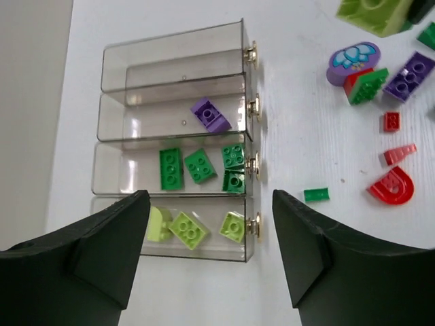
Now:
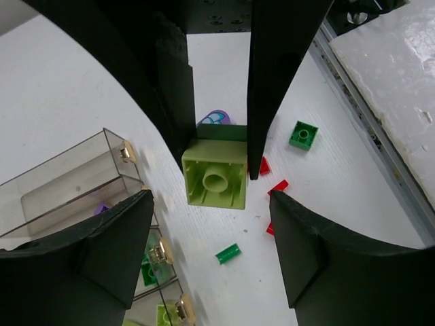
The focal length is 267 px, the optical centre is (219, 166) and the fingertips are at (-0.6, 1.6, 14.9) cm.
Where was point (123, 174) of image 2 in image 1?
[244, 73]
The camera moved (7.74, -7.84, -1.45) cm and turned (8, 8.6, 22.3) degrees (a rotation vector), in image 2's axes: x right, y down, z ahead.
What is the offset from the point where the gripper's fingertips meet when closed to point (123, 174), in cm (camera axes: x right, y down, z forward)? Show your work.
Match in image 1: (244, 73)
Lens distortion: small
With the camera's turn undone = (244, 73) rotated by (-8, -8.6, -22.3) degrees = (176, 117)
Disparity in y = 117 - 174 = -57 px
Pixels from centre = 117 - 166 = -49 px
Depth = (focal length * move down - pixels from centre * move ahead) / disparity = (267 * (-7.84) - (-49) * (-1.45)) / (-57) = (-2093.28 - 71.05) / (-57) = -2164.33 / (-57) = 38.0 cm
Right of the camera = (x - centre x) * depth / focal length = (123 - 219) * 38.0 / 267 = -13.7 cm
Down from the camera = (y - centre y) * depth / focal length = (174 - 166) * 38.0 / 267 = 1.1 cm
From the fingertips = (right, down, depth) - fingertips = (-13.7, 1.1, 38.0) - (-0.6, 1.6, 14.9) = (-13.1, -0.5, 23.1) cm
Between the fingers? no
